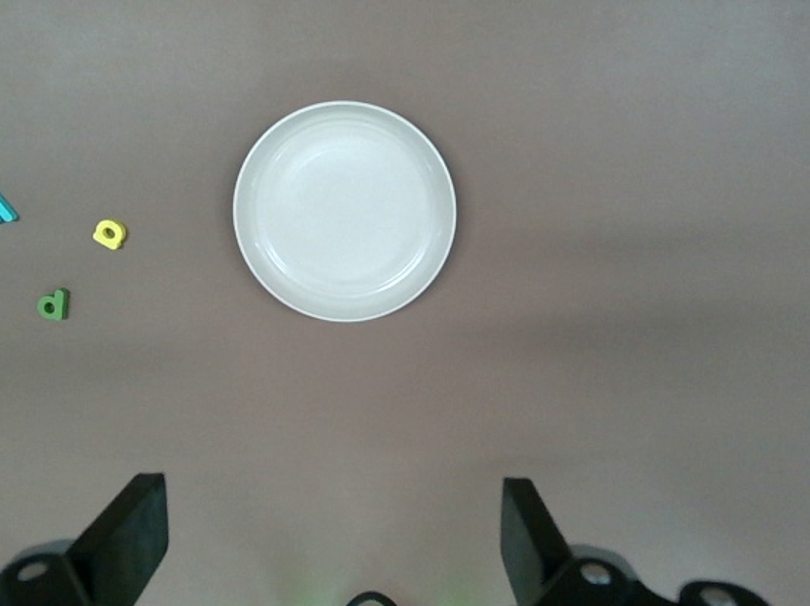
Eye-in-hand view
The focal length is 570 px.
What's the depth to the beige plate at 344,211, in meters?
0.528

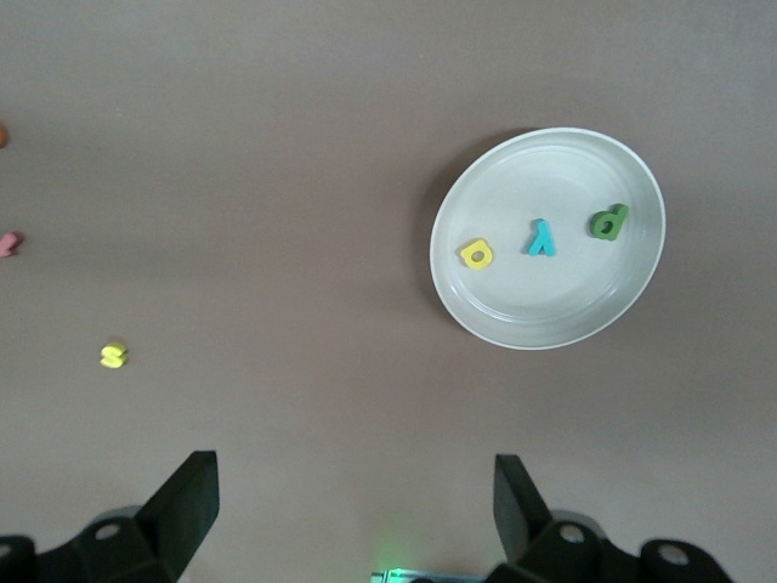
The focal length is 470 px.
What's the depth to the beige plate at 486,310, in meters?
0.440

